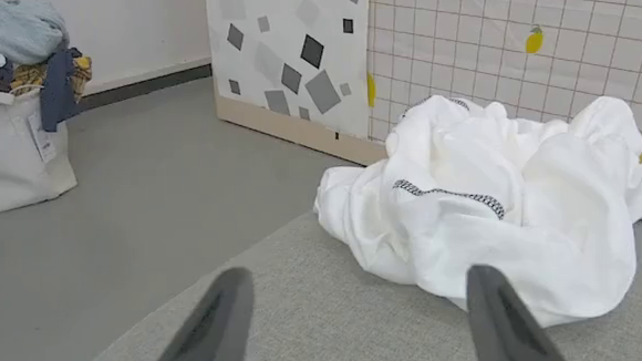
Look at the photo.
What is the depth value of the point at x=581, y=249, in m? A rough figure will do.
0.30 m
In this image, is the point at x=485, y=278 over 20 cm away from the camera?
no
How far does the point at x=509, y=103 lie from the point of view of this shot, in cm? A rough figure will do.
108 cm
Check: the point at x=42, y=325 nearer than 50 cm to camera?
no
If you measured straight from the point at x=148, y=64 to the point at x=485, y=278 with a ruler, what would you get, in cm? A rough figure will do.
193 cm
